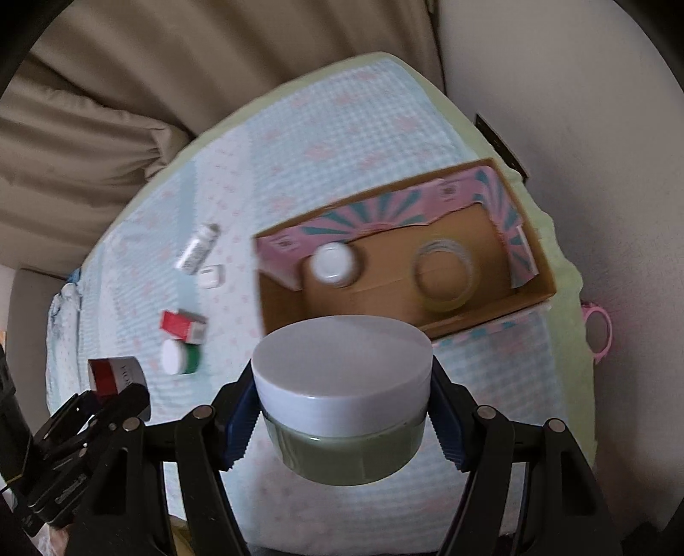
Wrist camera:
**Question:** The spot at pixel (272, 89) or the spot at pixel (525, 345): which one is nearer the camera?
**Answer:** spot at pixel (525, 345)

**Question:** distance from camera to the spot at pixel (387, 286) (inches)? Just the number.
**Answer:** 13.4

**Question:** How far into the scene is the spot at pixel (373, 75), counting from the camera (inches)? Just the number.
**Answer:** 17.0

